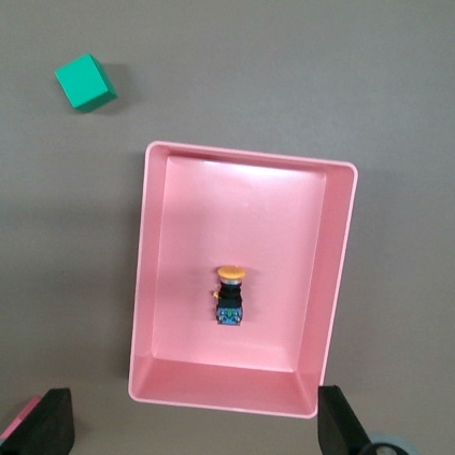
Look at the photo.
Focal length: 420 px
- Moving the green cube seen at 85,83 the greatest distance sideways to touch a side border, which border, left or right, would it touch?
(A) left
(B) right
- (B) right
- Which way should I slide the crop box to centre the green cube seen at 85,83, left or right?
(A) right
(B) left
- (B) left
